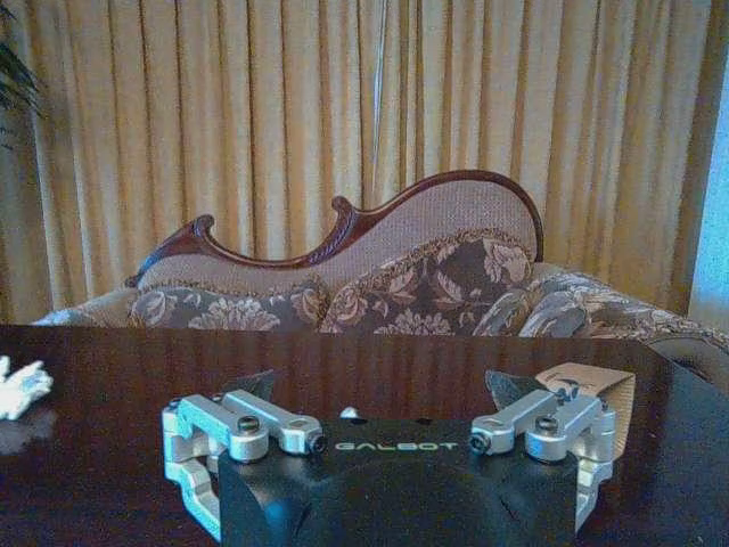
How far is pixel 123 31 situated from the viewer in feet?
7.084

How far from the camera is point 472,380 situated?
0.496 meters

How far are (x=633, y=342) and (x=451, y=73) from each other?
1909 mm

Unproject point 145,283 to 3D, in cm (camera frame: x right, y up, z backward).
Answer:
(-86.5, -2.9, -178.7)

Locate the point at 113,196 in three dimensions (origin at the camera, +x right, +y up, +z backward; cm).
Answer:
(-129.8, 41.8, -232.9)

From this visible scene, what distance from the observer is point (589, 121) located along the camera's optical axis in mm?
2204

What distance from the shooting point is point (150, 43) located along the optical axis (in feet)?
7.125

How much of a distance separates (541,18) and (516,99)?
0.377m

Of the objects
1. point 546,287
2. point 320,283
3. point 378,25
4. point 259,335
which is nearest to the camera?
point 259,335

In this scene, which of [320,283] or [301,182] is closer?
[320,283]

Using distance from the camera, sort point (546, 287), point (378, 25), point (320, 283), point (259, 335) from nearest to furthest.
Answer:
point (259, 335) → point (546, 287) → point (320, 283) → point (378, 25)

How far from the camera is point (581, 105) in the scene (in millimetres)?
2185

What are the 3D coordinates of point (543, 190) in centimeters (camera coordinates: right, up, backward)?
(92.9, 43.1, -225.1)

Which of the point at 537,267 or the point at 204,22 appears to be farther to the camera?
the point at 204,22

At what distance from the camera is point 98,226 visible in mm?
2348

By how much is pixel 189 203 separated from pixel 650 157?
2376 mm

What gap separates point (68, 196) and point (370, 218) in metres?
1.664

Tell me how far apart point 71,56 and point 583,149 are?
2594mm

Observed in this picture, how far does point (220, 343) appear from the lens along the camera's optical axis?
60.0cm

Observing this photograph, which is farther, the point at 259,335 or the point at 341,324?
the point at 341,324

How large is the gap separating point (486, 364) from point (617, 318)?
26.91 inches

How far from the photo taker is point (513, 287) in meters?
1.486

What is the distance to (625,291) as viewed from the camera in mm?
2333
